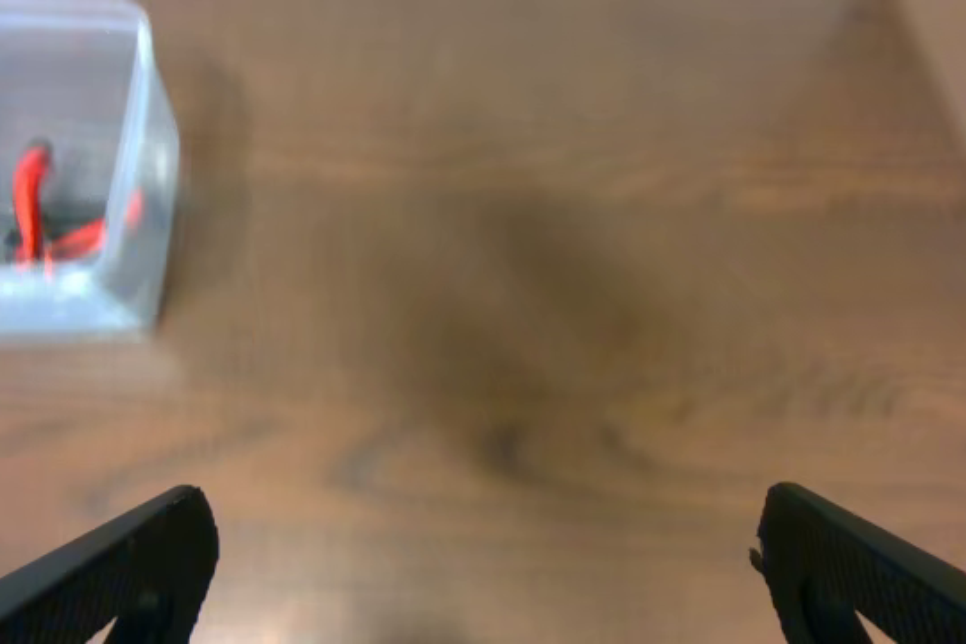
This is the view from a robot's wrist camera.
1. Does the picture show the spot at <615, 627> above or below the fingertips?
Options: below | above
below
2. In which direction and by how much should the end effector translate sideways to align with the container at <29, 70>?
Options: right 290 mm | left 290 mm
left 290 mm
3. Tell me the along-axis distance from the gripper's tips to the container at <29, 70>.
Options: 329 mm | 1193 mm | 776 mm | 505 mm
329 mm
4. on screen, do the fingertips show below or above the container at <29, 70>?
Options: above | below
below
